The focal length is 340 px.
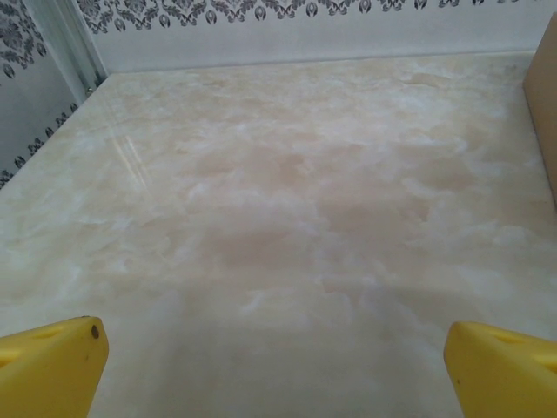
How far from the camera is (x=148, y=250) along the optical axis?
220 mm

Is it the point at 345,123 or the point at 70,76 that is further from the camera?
the point at 70,76

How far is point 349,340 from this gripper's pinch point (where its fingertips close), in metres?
0.085

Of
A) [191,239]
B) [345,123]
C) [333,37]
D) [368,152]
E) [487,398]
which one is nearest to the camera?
[487,398]

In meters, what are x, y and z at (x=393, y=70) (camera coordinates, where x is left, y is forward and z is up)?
(-0.127, 0.356, 0.147)

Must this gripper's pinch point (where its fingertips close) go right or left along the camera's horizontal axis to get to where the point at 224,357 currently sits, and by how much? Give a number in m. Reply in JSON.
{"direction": "left", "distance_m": 0.025}

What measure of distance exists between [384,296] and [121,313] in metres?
0.144

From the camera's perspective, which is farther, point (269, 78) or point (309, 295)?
point (269, 78)

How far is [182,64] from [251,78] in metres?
0.127

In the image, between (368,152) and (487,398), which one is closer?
(487,398)

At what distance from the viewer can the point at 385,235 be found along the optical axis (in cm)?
20.8

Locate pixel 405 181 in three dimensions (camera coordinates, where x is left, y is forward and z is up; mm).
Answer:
(-93, 239, 21)

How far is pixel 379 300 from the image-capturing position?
7.04 inches

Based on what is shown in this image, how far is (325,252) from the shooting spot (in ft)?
0.669

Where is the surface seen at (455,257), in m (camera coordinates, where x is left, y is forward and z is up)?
(-0.103, 0.192, -0.026)

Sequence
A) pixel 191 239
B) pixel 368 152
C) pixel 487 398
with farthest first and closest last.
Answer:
pixel 368 152
pixel 191 239
pixel 487 398

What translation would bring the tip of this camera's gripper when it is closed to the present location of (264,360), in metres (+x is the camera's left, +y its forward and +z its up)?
(0.005, 0.070, -0.037)

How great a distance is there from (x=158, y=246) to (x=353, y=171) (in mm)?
146

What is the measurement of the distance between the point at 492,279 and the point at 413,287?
0.042 metres

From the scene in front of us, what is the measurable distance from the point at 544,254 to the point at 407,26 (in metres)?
0.311

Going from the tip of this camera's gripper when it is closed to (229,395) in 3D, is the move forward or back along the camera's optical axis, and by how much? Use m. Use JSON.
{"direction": "forward", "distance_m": 0.060}

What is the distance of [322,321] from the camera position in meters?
0.174

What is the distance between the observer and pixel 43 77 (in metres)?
0.412

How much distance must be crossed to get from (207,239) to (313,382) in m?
0.107

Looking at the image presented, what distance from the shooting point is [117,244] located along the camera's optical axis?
0.226m

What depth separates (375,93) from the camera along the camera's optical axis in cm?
32.7

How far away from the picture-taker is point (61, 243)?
0.232 metres
